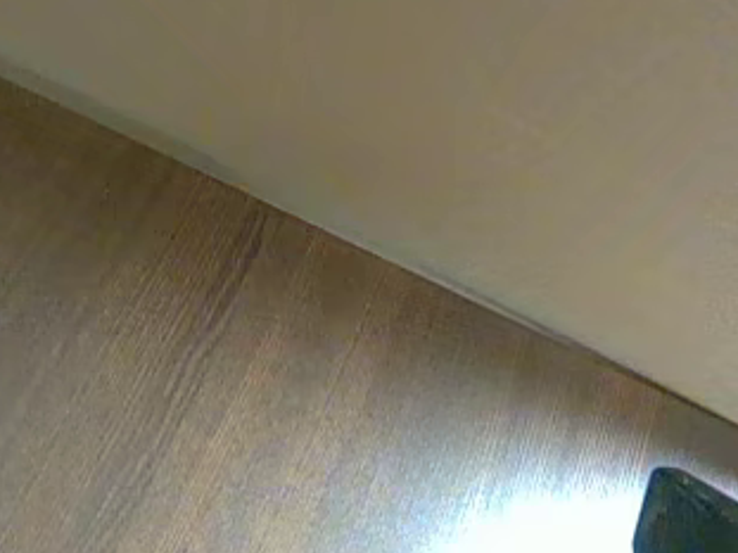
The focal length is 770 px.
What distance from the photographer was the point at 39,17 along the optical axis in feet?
1.471

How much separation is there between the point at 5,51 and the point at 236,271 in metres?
0.226

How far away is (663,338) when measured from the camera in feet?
1.674

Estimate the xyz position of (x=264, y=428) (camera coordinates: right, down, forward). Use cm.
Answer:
(-6.9, 9.7, 49.9)

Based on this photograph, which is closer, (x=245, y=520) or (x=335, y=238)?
(x=245, y=520)

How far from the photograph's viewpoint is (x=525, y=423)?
1.784 feet

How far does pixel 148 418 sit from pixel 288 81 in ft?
0.754

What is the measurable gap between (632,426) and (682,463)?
0.039 meters

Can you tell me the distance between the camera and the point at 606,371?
22.45 inches

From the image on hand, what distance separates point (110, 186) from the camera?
0.527m

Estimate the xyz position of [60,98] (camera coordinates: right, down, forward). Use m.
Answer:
(-0.227, -0.131, 0.533)

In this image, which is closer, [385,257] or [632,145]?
[632,145]

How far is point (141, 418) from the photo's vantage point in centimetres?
48.1

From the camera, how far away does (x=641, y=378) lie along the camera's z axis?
1.879ft

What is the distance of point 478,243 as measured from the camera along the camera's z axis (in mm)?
492

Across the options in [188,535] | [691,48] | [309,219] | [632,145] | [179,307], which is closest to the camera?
[691,48]

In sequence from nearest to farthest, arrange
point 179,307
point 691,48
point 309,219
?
1. point 691,48
2. point 179,307
3. point 309,219

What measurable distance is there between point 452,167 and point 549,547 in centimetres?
25.6

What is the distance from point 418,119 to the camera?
40.5cm

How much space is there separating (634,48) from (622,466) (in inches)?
12.79

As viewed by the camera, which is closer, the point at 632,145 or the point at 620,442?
the point at 632,145

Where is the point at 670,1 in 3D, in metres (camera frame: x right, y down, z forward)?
(0.107, -0.100, 0.291)

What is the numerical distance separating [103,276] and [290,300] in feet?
0.424
